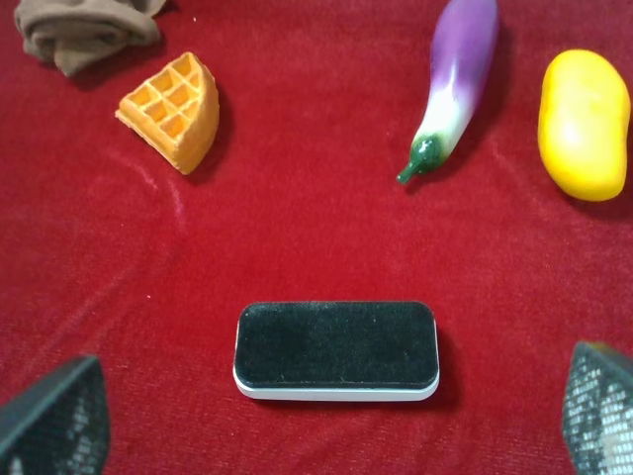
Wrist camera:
- Measure the eggplant @ (455, 80) to the surface at (43, 276), straight line. Give it in centimeters. No need to be exact. Number only.
= 34
- What's the distance to the surface at (43, 276) from the camera position? Give it in centimeters. No need to be exact. Number only.
= 45
- Give me the depth of the eggplant @ (455, 80). Give it in centimeters. No need to be exact. Number only.
= 46
- What's the distance from my viewpoint to the surface at (594, 314)? Give it in centimeters. No need to be exact. Number only.
= 41
